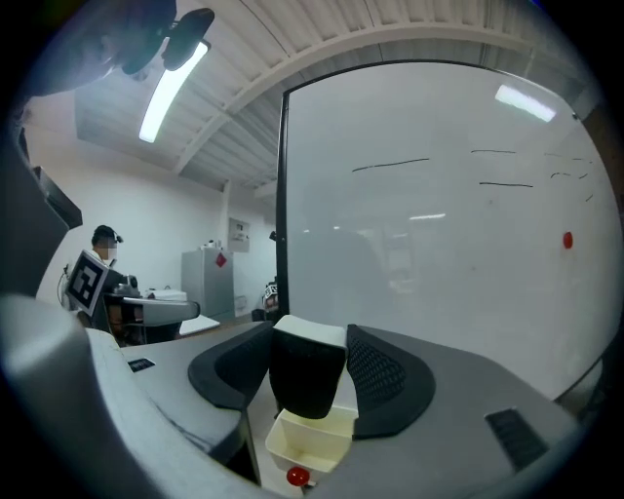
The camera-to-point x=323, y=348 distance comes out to eighty-four millimetres.
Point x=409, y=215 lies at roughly one hundred eighty-two millimetres from the camera.
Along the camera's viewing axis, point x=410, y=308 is one hundred sixty-eight millimetres out.
